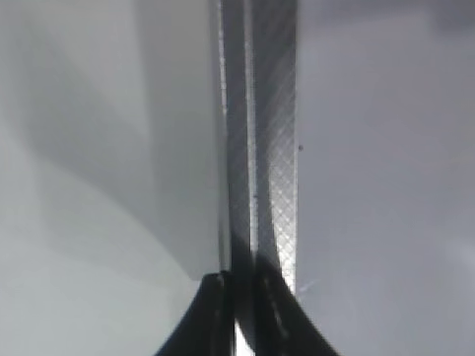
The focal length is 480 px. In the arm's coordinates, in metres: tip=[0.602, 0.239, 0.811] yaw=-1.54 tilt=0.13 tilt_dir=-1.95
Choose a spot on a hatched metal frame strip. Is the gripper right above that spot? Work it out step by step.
Hatched metal frame strip: at (276, 159)
Going straight down, the gripper lands at: (233, 263)
Offset right in the image ≈ 0.010 m
Offset up in the image ≈ 0.036 m
Image right, in the arm's axes = (cos(yaw), sin(yaw)) = (cos(-1.54), sin(-1.54)) = (0.031, -1.000)
Image up, in the arm's axes = (-sin(yaw), cos(yaw)) = (1.000, 0.031)
Move = offset right × image right + offset up × image up = 0.010 × (0.031, -1.000) + 0.036 × (1.000, 0.031) = (0.036, -0.009) m
Target = tip + move = (0.602, 0.239) + (0.036, -0.009) = (0.638, 0.230) m
Length of the move = √(0.036² + (-0.009)²) = 0.037 m
Lined up (within 0.02 m)? 0.037 ≥ 0.02, so no
